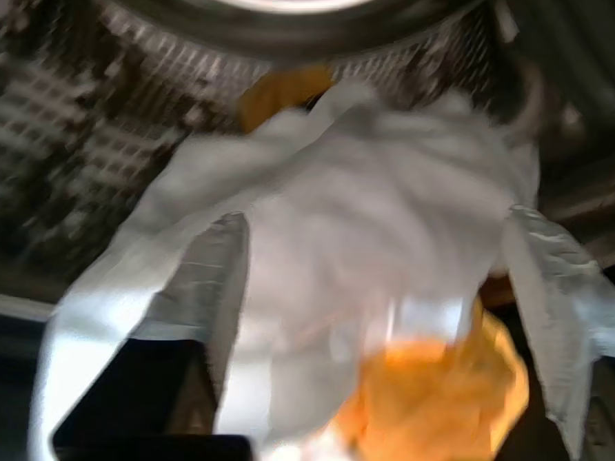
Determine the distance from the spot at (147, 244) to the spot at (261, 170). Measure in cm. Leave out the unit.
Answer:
6.3
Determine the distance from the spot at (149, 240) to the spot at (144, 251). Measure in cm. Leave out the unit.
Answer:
0.6
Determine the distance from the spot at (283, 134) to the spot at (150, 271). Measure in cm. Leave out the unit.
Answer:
9.3
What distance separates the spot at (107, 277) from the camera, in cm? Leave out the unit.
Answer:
19.2
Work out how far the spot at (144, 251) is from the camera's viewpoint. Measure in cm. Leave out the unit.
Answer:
19.1
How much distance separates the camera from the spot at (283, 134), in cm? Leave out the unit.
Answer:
22.7
